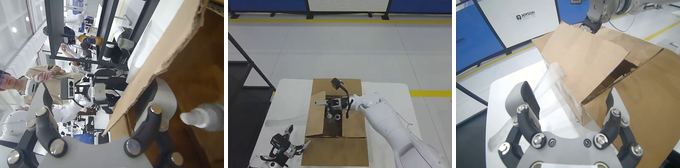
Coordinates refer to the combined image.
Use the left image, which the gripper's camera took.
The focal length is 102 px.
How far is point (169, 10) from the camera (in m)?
0.320
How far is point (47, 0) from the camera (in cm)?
45.8
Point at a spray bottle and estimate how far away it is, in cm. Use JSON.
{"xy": [207, 119], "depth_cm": 11.7}
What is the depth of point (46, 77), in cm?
87.1
